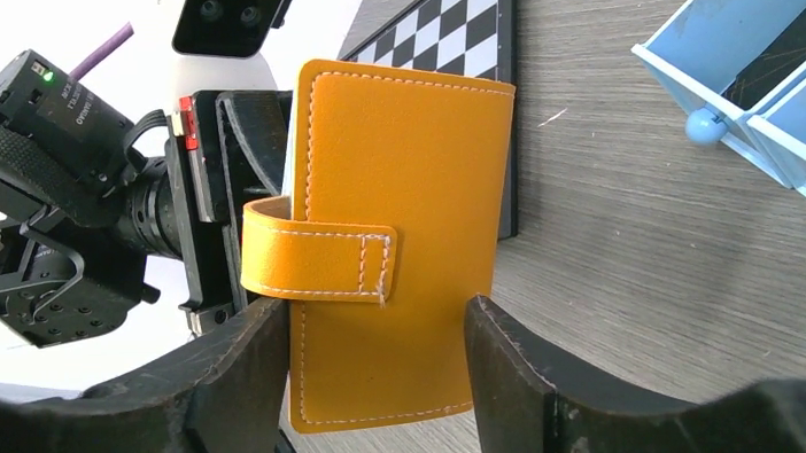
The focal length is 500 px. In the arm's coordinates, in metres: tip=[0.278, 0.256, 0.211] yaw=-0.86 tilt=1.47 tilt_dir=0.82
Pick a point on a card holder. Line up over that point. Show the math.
Card holder: at (370, 247)
Where the gripper would land: (658, 405)
Offset right in the image ≈ 0.018 m, after correcting for the viewing angle (in raw pixels, the point is left of the landing spot)
Offset up in the image ≈ 0.004 m
Image right, in the arm's axes = (cos(yaw), sin(yaw)) = (cos(-0.86), sin(-0.86)) = (0.652, -0.758)
Image up, in the arm's axes = (-sin(yaw), cos(yaw)) = (0.758, 0.652)
Move = offset right · image right + offset up · image up = 0.018 · (0.652, -0.758) + 0.004 · (0.758, 0.652) = (0.015, -0.011) m
Target = tip + move = (0.278, 0.256) + (0.015, -0.011) = (0.293, 0.245) m
Distance to move = √(0.015² + (-0.011)²) = 0.019 m
Lined up before moving (within 0.02 m)? 0.019 < 0.02, so yes
